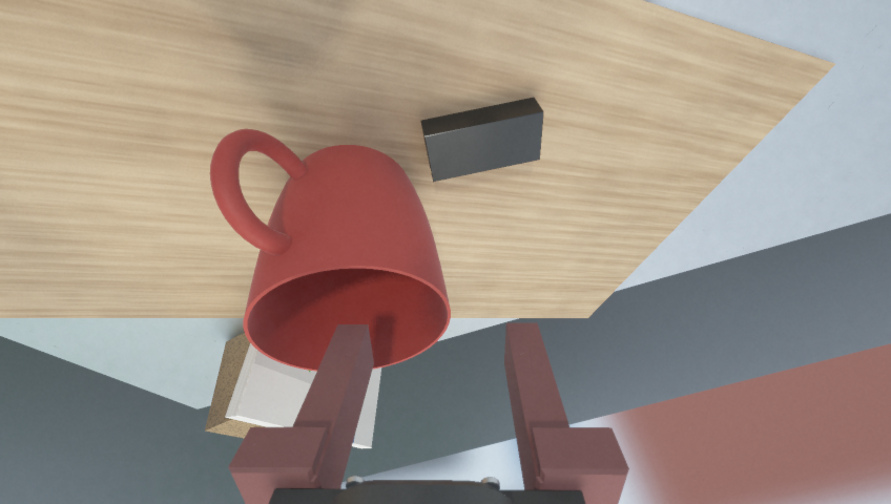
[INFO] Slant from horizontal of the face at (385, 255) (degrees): 90
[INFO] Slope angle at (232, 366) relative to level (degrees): 90
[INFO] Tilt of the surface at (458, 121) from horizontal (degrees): 90
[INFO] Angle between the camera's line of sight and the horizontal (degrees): 40
